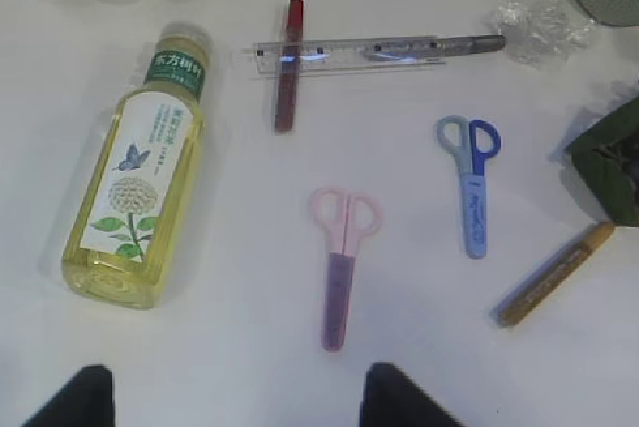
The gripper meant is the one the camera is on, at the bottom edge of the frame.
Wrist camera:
Q1. Measure the sideways offset of the pink scissors at (x=342, y=263) from the jaws. I need it in inches. Answer in JSON. Use signs: + is right.
A1. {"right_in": 3.0}

Q2. In a straight line, how far is the bottle at (x=141, y=183) from the fingertips, in inches? Answer in JSON.
A2. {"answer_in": 10.9}

Q3. How far ahead of the fingertips is the pink scissors at (x=342, y=263), measured along the gripper's pointing direction, in inches? Answer in JSON.
A3. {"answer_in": 12.3}

